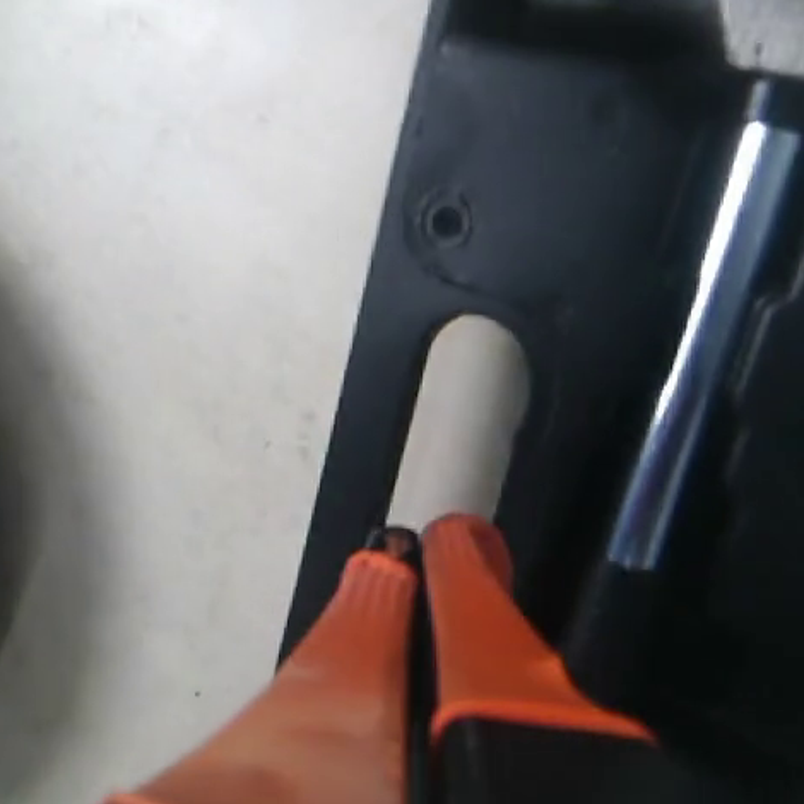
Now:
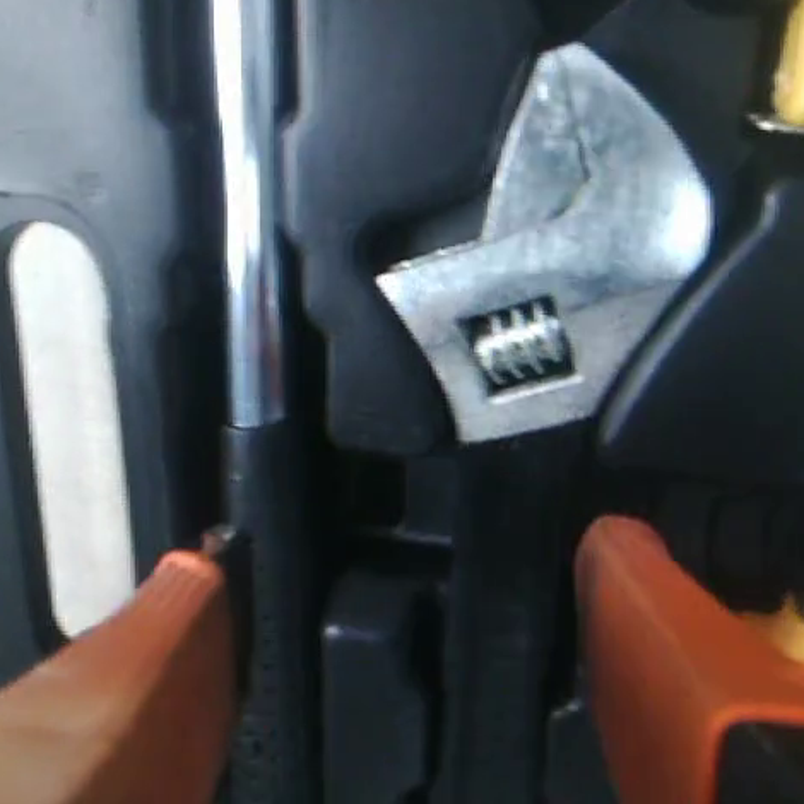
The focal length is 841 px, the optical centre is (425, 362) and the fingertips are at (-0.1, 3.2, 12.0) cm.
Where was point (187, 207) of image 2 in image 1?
[637, 346]
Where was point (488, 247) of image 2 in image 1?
out of view
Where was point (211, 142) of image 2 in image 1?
[679, 293]
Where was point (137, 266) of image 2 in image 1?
[571, 384]
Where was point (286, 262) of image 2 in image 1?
[713, 423]
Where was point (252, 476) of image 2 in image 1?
[605, 613]
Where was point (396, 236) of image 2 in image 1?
out of view
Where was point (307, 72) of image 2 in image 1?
out of view
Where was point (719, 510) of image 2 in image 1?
out of view
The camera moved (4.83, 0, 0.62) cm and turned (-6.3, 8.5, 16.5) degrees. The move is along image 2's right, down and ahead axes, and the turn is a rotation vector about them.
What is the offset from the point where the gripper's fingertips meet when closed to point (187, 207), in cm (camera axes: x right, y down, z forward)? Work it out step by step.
Match in image 1: (637, 346)
Lens distortion: small
Corrected for the turn = (637, 346) rotated by (6.3, -8.5, -16.5) degrees = (485, 214)
Parallax in x = 485 − 187 = 298 px
Pixels from centre = 485 − 425 = 60 px
Depth = (focal length × move right − pixels from centre × move ahead) / parallax = (841 × 4.83 − 60 × 0.62) / 298 = (4062.03 − 37.2) / 298 = 4024.83 / 298 = 13.5 cm
Right of the camera = (x − centre x) × depth / focal length = (187 − 425) × 13.5 / 841 = -3.8 cm
Down from the camera = (y − centre y) × depth / focal length = (207 − 362) × 13.5 / 841 = -2.5 cm
Offset = (right, down, depth) − fingertips = (-3.8, -2.5, 13.5) − (-0.1, 3.2, 12.0) = (-3.7, -5.7, 1.5) cm
Between the fingers? no
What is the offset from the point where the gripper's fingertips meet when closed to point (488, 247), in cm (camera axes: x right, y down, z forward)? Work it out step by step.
Match in image 1: out of view, so can't triangulate
Depth ≈ 12.5 cm
Right of the camera = (x − centre x) × depth / focal length = (488 − 425) × 12.5 / 841 = 0.9 cm
Down from the camera = (y − centre y) × depth / focal length = (247 − 362) × 12.5 / 841 = -1.7 cm
Offset = (right, down, depth) − fingertips = (0.9, -1.7, 12.5) − (-0.1, 3.2, 12.0) = (1.0, -4.9, 0.5) cm
Between the fingers? no
